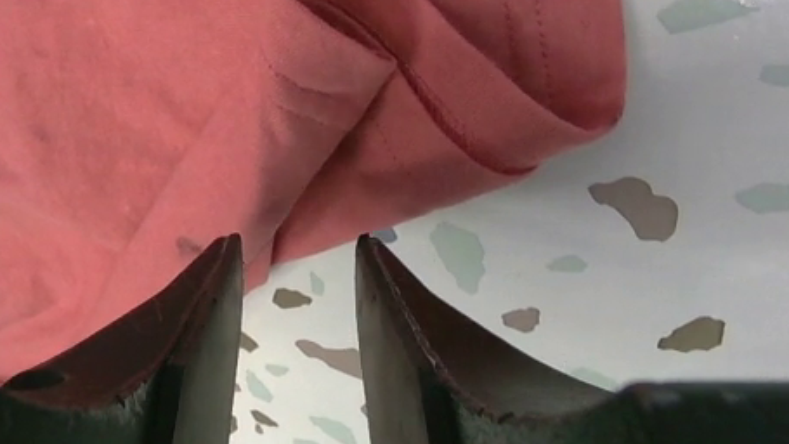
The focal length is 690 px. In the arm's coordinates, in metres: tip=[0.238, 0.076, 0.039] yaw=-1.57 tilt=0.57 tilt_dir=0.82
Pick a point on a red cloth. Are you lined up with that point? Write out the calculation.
Red cloth: at (91, 9)
Going straight down, the gripper lands at: (340, 201)
Error right in the picture: about -0.075 m
Error up in the picture: about 0.038 m
Picture right, in the arm's axes = (cos(yaw), sin(yaw)) = (cos(-1.57), sin(-1.57)) = (0.001, -1.000)
Picture up, in the arm's axes = (-sin(yaw), cos(yaw)) = (1.000, 0.001)
Move = error right * picture right + error up * picture up = -0.075 * (0.001, -1.000) + 0.038 * (1.000, 0.001) = (0.038, 0.075) m
Goal = tip + move = (0.238, 0.076) + (0.038, 0.075) = (0.276, 0.151) m
Length of the move = sqrt(0.038^2 + 0.075^2) = 0.084 m
Lined up (within 0.02 m)? 0.084 >= 0.02, so no
